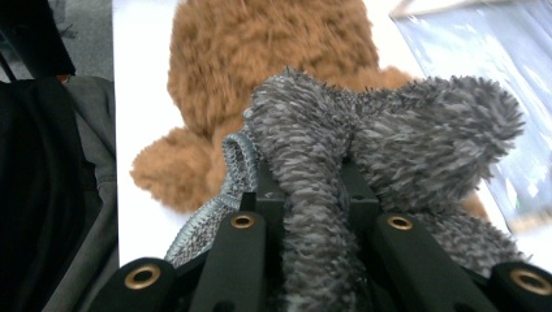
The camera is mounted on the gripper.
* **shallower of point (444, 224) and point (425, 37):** Point (444, 224).
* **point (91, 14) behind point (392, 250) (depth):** 1153 mm.
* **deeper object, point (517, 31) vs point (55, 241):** Point (517, 31).
